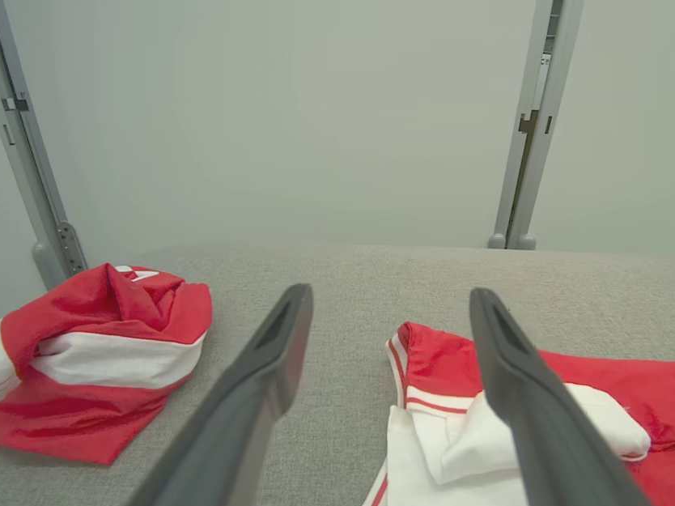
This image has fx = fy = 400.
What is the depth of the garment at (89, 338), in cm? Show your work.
Real size ≈ 12.3 cm
Endpoints: (68, 458), (103, 265)
Size in the image = √((103 - 68)² + (458 - 265)²) = 196 px
Distance = focal length · real size / size in the image = 400 · 12.3 / 196 = 25.1 cm
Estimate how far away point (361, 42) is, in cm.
72.8
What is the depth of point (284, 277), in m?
0.434
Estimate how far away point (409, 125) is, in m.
0.800
